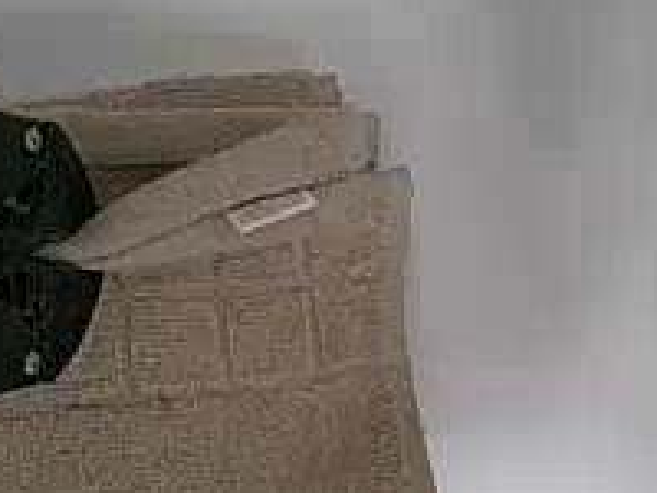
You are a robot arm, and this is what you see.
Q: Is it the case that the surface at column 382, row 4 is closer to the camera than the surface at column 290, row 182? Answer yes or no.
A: no
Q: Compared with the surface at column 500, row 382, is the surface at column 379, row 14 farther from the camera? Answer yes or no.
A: no
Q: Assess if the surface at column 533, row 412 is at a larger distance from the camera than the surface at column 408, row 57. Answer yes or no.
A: yes
